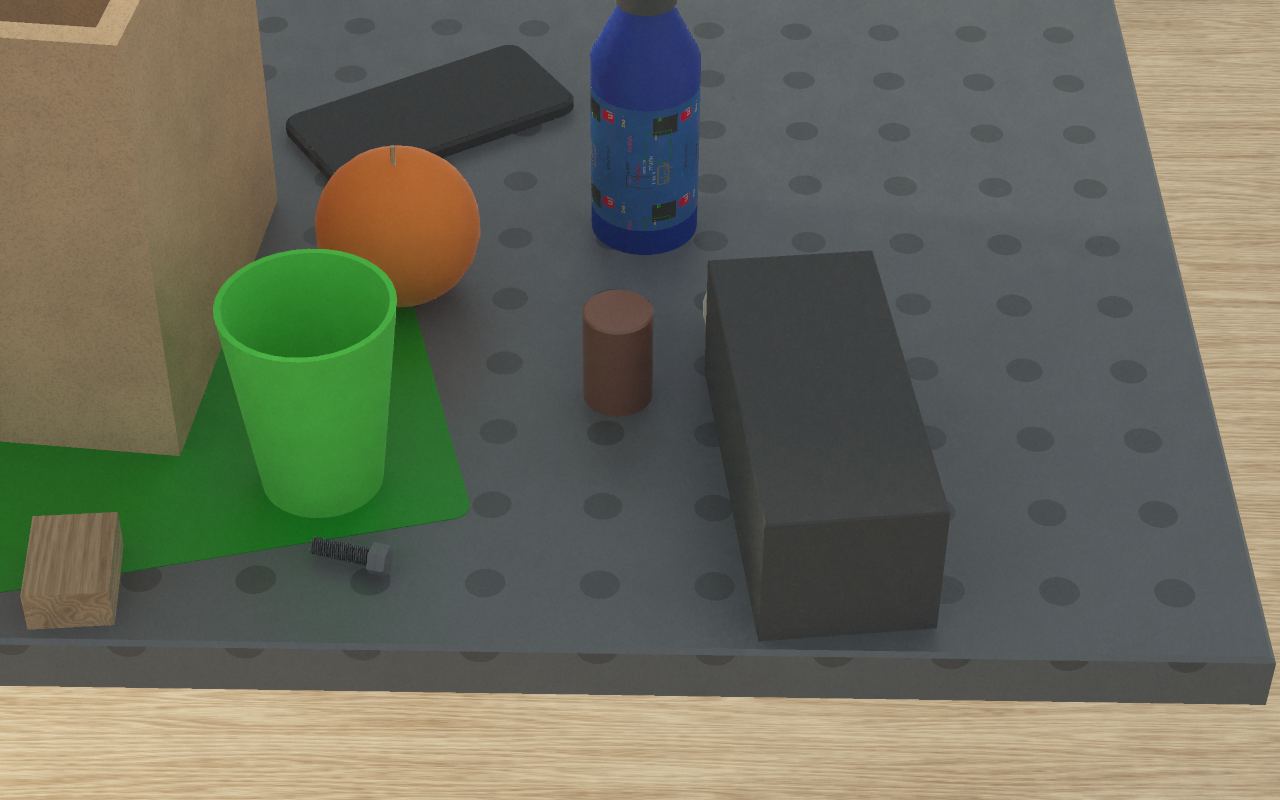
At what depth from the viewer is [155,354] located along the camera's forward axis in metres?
1.099

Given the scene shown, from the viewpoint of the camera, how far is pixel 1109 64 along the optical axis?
4.565 feet

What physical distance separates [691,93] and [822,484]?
0.861ft

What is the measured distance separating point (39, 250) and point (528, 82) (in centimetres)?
36.8

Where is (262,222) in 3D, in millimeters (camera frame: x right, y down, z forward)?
(-191, -90, 1260)

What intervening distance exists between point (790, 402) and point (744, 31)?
0.409 meters

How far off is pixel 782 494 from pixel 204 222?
12.32 inches

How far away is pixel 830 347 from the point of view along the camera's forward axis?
3.587 ft

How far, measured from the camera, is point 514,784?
7.089ft

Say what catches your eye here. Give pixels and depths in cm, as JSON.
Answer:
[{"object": "cylinder", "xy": [617, 352], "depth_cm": 113.5}, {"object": "box", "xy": [823, 448], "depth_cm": 104.3}]

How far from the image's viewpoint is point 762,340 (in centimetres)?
109.7

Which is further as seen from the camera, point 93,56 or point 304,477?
point 304,477

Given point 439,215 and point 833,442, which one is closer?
point 833,442

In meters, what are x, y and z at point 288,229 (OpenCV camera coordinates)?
(-0.179, -0.087, 1.270)

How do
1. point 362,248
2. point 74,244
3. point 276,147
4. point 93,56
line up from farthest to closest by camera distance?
point 276,147 > point 362,248 > point 74,244 > point 93,56

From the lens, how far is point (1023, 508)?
43.91 inches

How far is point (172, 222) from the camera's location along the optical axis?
1.095 metres

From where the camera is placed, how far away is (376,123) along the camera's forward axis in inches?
52.31
